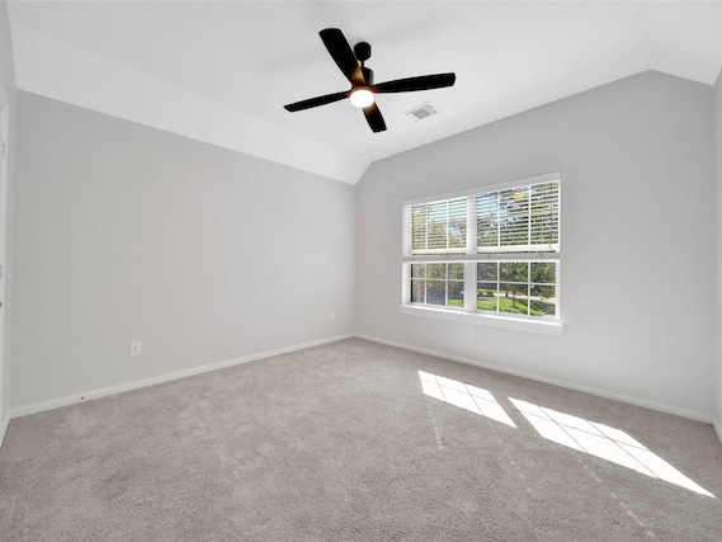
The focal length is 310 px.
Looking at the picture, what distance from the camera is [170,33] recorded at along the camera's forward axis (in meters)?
2.07

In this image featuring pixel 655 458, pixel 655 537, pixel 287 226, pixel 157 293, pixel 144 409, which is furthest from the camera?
pixel 287 226

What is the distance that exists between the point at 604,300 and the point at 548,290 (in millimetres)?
464

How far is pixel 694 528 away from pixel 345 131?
155 inches

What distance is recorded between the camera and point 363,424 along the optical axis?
224cm

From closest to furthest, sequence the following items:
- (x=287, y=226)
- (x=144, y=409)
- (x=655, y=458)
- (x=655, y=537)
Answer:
(x=655, y=537), (x=655, y=458), (x=144, y=409), (x=287, y=226)

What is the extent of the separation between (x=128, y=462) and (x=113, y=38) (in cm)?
283

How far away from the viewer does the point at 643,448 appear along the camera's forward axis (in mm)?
2054

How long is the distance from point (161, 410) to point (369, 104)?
9.48 ft

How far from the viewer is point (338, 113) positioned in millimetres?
3212

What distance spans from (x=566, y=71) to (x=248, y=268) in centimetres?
357

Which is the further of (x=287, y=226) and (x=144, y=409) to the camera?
(x=287, y=226)

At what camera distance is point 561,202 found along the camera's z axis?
3035 mm

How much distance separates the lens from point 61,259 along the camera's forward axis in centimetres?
234

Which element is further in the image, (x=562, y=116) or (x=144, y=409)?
(x=562, y=116)

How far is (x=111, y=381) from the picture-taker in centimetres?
259

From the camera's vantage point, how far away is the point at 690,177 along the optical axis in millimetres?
2473

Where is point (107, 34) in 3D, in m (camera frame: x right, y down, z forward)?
(-1.79, -1.66, 2.06)

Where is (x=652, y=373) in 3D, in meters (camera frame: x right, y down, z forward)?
(2.35, 0.83, 2.62)

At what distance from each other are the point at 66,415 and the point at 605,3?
4.60 m

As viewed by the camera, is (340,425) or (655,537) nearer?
(655,537)

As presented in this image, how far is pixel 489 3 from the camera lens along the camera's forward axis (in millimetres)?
1927

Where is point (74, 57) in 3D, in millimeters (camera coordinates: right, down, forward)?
(-2185, -1618, 2212)
